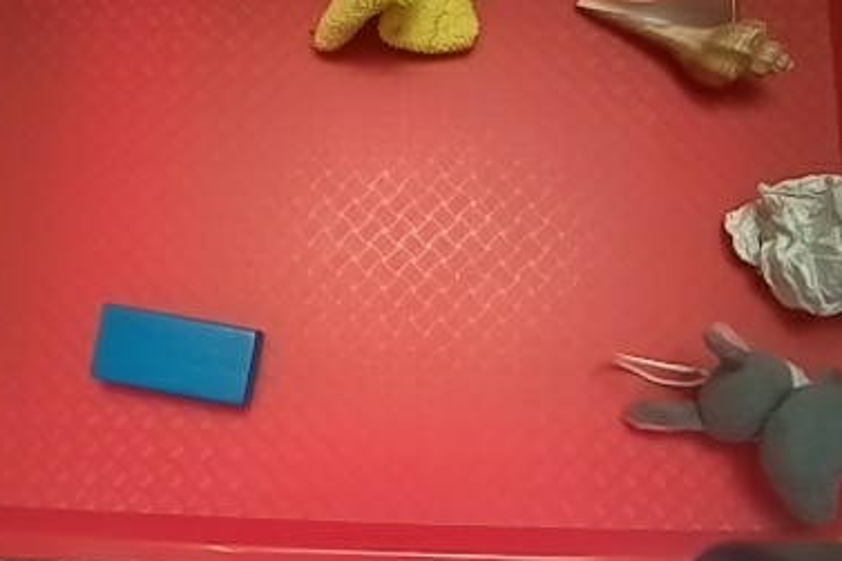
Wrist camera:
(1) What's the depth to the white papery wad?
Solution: 0.280m
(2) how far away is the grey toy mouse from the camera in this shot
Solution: 0.272m
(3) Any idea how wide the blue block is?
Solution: 0.031m
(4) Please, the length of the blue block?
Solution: 0.069m
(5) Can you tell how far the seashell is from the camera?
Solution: 0.307m
